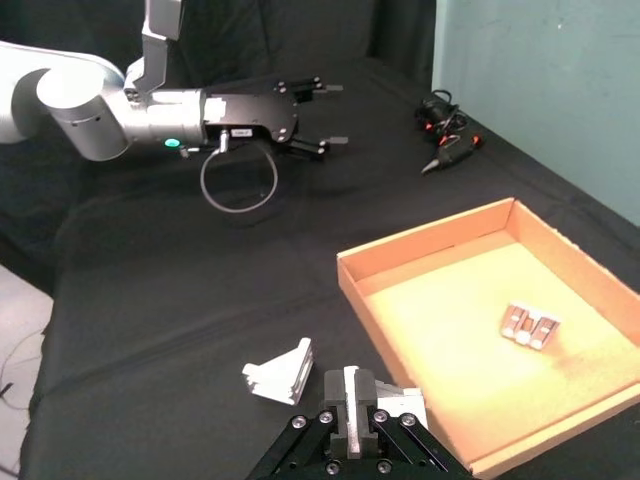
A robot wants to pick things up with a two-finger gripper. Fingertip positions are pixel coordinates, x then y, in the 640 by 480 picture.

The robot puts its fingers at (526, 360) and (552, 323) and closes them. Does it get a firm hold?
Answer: Yes

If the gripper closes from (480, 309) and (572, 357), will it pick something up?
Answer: Yes

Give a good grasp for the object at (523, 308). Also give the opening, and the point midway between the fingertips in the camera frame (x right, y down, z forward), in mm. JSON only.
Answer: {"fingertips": [[481, 312], [569, 356]], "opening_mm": 70, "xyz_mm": [166, 75, 318]}

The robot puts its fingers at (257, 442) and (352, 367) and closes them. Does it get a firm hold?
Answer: No

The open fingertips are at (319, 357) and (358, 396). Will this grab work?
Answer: No

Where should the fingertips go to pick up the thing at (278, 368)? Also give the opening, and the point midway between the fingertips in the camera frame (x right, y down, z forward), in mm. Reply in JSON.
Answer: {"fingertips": [[239, 418], [329, 345]], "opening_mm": 89, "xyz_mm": [-25, 108, 305]}

